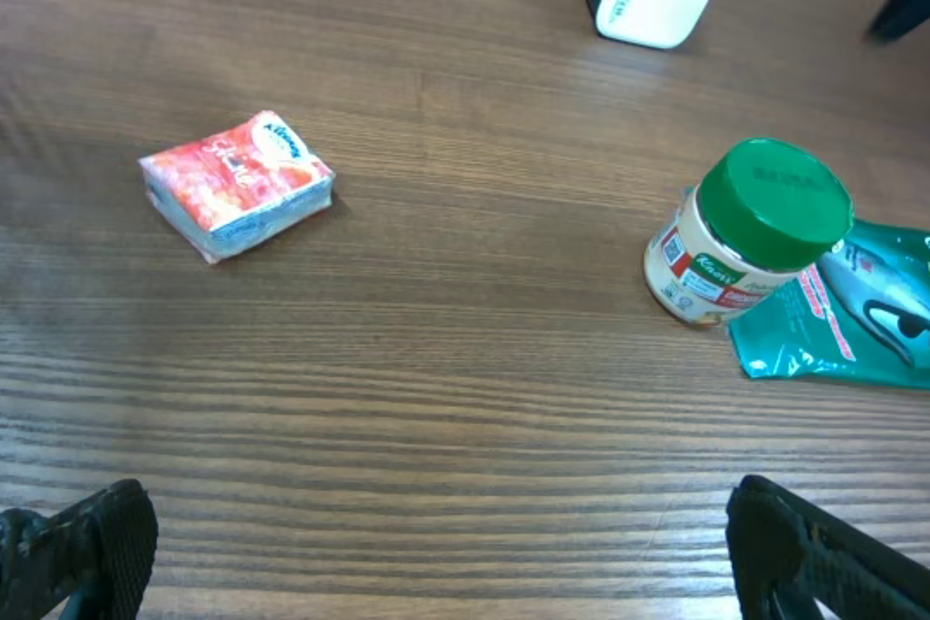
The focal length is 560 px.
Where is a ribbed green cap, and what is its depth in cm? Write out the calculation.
Position in the image: (774, 197)
Endpoints: (726, 155), (823, 252)
Span in pixels = sqrt((823 - 726)^2 + (252 - 155)^2) = 137 px
True span ≈ 6.2 cm
Depth = focal length * true span / span in pixels = 560 * 6.2 / 137 = 25.3 cm
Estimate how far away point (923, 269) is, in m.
0.38
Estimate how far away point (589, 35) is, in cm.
45.5
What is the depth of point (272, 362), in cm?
24.3
